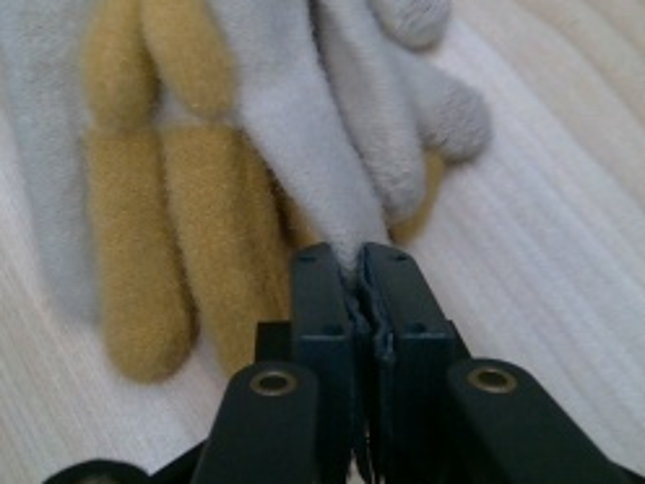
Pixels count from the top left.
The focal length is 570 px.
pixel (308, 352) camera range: 7cm
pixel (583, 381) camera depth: 15cm
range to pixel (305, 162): 10cm
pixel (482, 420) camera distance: 6cm
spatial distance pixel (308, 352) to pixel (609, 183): 12cm
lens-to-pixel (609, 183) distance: 16cm
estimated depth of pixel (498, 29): 17cm
